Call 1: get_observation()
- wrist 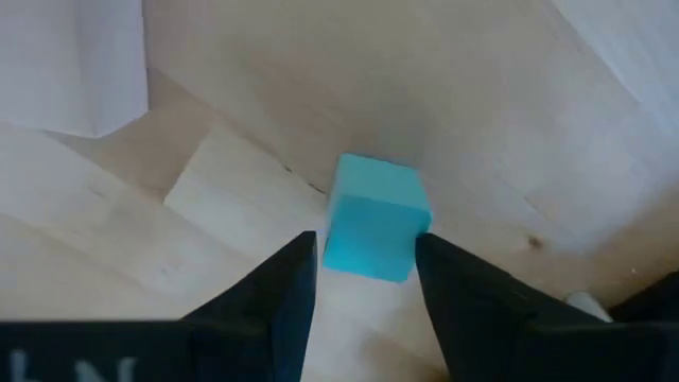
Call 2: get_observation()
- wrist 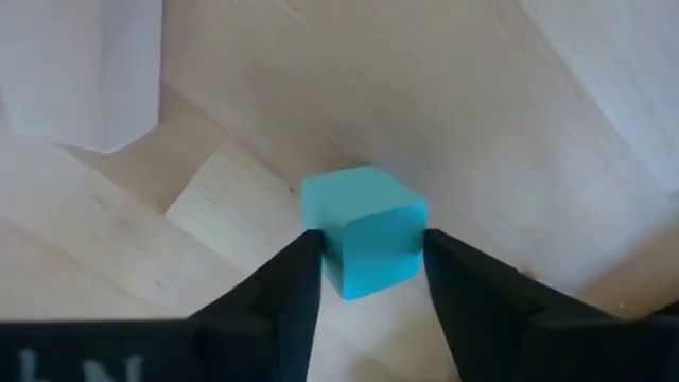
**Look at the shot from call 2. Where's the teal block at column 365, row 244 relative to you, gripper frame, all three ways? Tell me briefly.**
0.003 m left, 0.006 m up and 0.008 m back in the hand's frame.

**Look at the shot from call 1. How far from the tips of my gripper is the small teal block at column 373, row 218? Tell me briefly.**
About 0.012 m straight-line.

